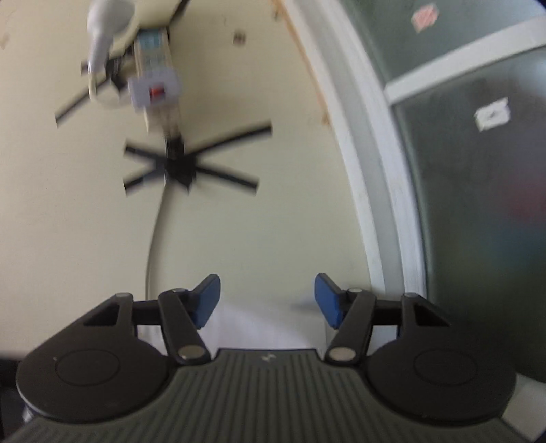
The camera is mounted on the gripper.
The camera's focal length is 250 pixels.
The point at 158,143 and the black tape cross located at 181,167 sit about 5 cm from each other.
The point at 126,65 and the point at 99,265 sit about 27 cm from each other.
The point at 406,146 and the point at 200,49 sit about 30 cm from each other.
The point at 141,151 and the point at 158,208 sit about 7 cm from each other.
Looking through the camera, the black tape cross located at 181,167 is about 29 cm away.
